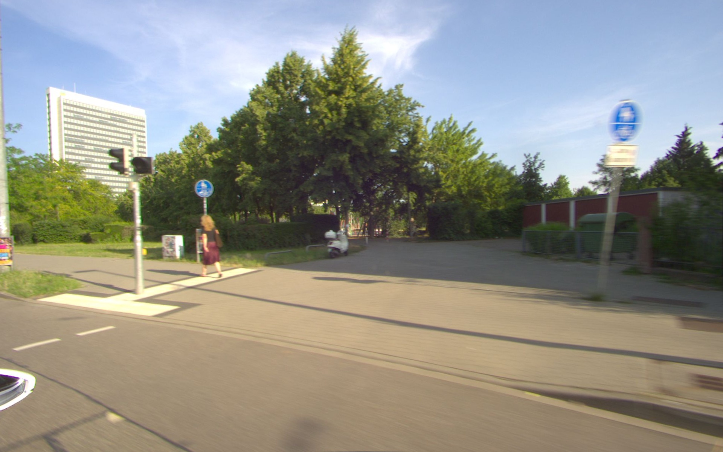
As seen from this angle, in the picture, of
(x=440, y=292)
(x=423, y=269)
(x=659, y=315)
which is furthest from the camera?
(x=423, y=269)

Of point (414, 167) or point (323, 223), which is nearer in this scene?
point (323, 223)

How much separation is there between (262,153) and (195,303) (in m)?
18.9

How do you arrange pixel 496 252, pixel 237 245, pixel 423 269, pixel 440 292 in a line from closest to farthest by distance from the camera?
pixel 440 292
pixel 423 269
pixel 496 252
pixel 237 245

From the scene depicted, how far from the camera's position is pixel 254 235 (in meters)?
20.2

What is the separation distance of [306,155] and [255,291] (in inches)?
546

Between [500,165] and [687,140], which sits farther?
[687,140]

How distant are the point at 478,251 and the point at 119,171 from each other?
1391 centimetres

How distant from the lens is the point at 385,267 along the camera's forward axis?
1185cm

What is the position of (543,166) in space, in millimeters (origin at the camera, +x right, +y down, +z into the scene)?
(21362, -7489, 43448)

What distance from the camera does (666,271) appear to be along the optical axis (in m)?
8.23

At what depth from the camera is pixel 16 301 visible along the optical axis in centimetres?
808

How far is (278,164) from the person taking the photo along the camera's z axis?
25722mm

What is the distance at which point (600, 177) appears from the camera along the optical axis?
28.6m

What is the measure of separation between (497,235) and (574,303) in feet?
68.4

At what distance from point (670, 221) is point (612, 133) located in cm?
430

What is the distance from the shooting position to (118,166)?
7964mm

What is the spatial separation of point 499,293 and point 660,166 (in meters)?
53.4

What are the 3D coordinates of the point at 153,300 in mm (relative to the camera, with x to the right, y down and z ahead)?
(-4331, 1344, 7661)

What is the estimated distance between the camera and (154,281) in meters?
9.82

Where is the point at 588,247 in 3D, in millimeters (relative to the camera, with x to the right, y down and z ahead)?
(7472, 469, 12200)

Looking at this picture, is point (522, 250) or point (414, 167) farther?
point (414, 167)

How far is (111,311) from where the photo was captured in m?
6.89
